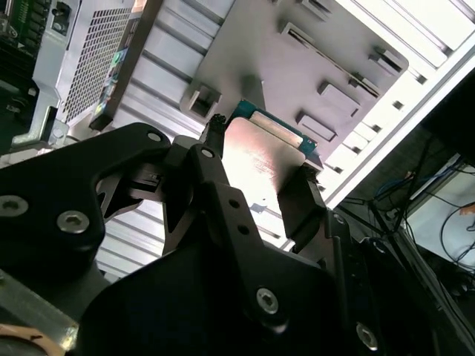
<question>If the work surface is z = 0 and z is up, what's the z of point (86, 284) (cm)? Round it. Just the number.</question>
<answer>34</answer>
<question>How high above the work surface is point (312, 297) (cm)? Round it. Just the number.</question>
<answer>34</answer>
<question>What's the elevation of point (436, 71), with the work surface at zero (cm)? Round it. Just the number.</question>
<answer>0</answer>
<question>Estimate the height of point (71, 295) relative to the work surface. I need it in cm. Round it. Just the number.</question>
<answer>35</answer>
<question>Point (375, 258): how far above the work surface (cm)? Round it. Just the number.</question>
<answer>31</answer>
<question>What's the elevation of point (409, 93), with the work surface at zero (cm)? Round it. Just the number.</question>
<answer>0</answer>
